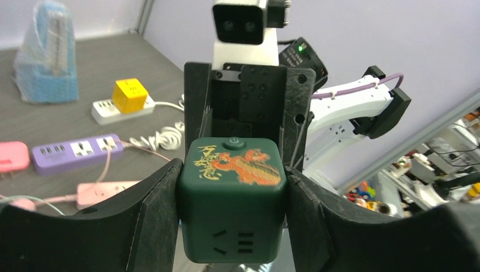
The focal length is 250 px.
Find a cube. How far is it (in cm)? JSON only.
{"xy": [131, 93], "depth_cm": 59.2}
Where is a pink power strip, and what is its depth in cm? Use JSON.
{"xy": [94, 192], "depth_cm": 46.4}
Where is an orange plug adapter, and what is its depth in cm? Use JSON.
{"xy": [14, 149], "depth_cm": 45.0}
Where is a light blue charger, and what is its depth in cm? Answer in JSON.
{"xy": [44, 64], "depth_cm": 51.0}
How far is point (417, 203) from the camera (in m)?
1.277
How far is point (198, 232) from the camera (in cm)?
12.8
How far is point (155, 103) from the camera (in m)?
0.734
